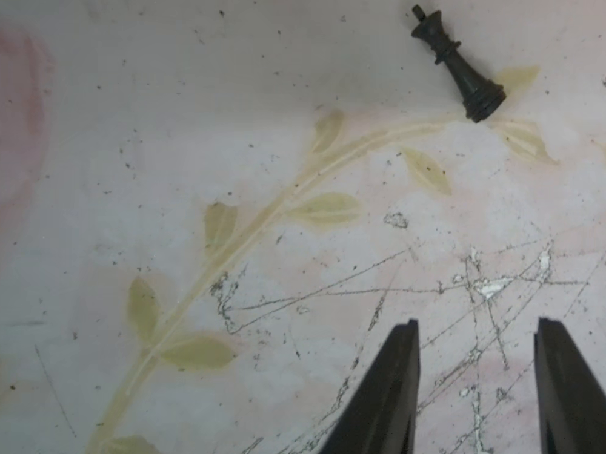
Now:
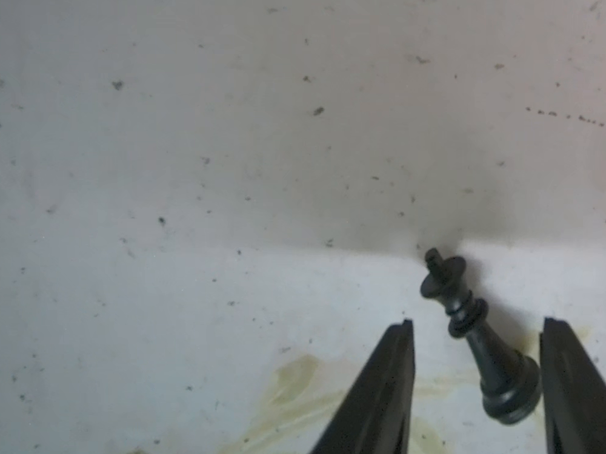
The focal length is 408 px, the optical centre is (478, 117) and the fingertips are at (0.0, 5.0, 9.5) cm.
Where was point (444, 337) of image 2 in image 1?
[433, 82]
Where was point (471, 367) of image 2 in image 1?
[454, 97]
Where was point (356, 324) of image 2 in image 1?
[369, 81]
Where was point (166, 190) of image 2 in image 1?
out of view
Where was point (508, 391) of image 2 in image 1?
[480, 95]
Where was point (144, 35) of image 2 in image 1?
out of view
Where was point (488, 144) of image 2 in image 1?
out of view
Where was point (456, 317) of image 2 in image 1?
[439, 50]
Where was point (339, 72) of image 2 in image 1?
out of view
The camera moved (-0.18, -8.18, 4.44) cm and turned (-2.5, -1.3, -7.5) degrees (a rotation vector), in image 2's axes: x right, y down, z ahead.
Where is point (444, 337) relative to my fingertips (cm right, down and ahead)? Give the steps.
In image 1: (433, 82)
Lens distortion: small
Corrected for the turn = (433, 82) rotated by (2.5, 1.3, 7.5) degrees = (448, 59)
Disparity in y = 59 - 337 = -278 px
Pixels from centre = 59 - 117 = -58 px
Depth = (focal length * move down - pixels from centre * move ahead) / disparity = (408 * (-8.18) - (-58) * 4.44) / (-278) = (-3337.44 - (-257.52)) / (-278) = -3079.92 / (-278) = 11.1 cm
Right of the camera ≈ -0.9 cm
Down from the camera ≈ 5.6 cm
From the fingertips = (right, down, depth) - fingertips = (-0.9, 5.6, 11.1) - (0.0, 5.0, 9.5) = (-0.9, 0.6, 1.6) cm
Between the fingers? maybe
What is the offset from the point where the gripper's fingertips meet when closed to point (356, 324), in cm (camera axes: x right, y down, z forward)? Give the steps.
In image 1: (369, 81)
Lens distortion: small
Corrected for the turn = (369, 81) rotated by (2.5, 1.3, 7.5) degrees = (385, 50)
Disparity in y = 50 - 324 = -274 px
Pixels from centre = 50 - 117 = -67 px
Depth = (focal length * move down - pixels from centre * move ahead) / disparity = (408 * (-8.18) - (-67) * 4.44) / (-274) = (-3337.44 - (-297.48)) / (-274) = -3039.96 / (-274) = 11.1 cm
Right of the camera ≈ -3.3 cm
Down from the camera ≈ 5.3 cm
From the fingertips = (right, down, depth) - fingertips = (-3.3, 5.3, 11.1) - (0.0, 5.0, 9.5) = (-3.3, 0.3, 1.6) cm
Between the fingers? maybe
